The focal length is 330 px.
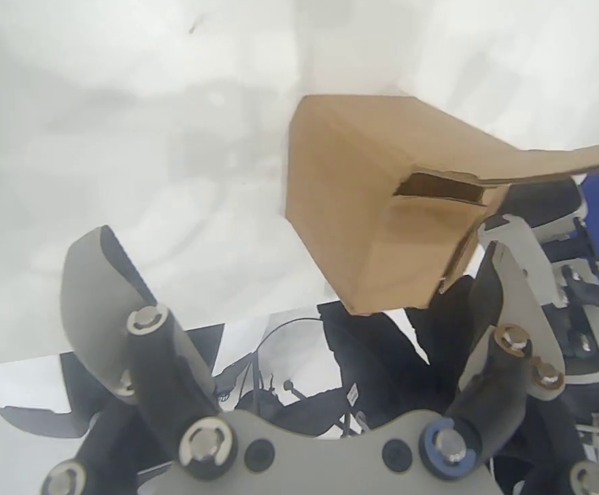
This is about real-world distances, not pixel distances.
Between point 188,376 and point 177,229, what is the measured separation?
122 millimetres

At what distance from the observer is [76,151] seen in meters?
0.138

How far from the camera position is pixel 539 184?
212mm

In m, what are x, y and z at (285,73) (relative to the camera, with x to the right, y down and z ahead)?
(-0.007, -0.082, 0.150)

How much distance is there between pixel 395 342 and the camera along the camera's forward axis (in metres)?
0.799

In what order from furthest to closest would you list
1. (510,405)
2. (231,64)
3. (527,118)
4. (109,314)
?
(527,118) > (231,64) > (109,314) > (510,405)

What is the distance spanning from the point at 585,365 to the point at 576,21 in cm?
24.2

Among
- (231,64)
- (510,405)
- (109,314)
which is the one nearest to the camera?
(510,405)

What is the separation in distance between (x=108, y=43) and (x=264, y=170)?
0.087m

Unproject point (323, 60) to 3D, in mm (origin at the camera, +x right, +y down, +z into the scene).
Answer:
(11, -91, 154)

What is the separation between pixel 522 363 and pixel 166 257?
0.178 metres

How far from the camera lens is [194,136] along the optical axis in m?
0.154

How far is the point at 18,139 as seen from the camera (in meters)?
0.127

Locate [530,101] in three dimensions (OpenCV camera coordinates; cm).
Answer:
(19.0, -12.0, 23.9)

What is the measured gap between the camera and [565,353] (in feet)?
0.504

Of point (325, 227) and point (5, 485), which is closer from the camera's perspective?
point (325, 227)

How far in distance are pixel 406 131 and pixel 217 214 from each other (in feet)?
0.369

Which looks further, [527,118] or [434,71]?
[527,118]

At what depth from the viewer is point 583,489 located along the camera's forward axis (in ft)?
0.190

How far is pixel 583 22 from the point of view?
0.206m

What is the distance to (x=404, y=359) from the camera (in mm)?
754

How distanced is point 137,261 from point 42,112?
3.37 inches

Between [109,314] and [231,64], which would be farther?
[231,64]
